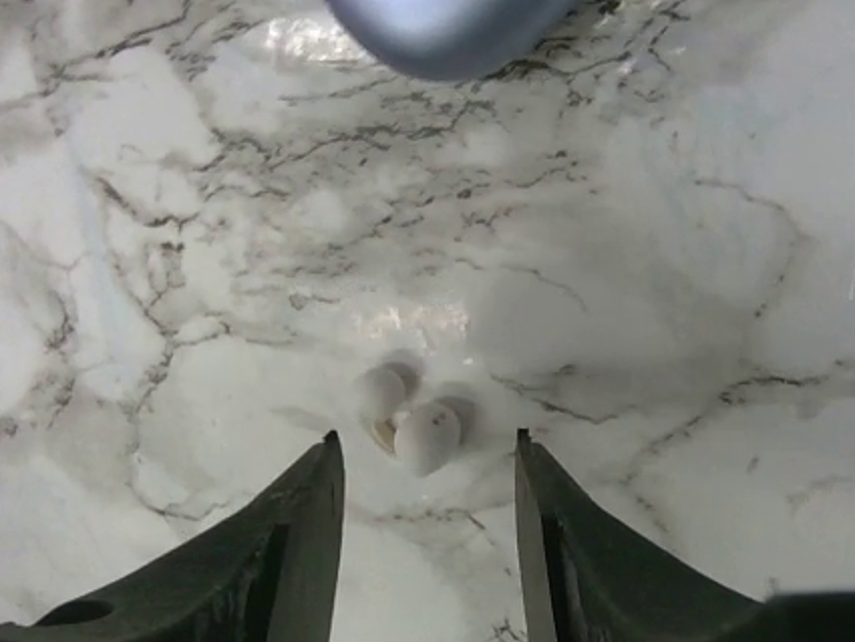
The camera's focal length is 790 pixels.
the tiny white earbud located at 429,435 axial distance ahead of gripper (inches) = 0.9
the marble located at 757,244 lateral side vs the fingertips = right
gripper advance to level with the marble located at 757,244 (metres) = 0.028
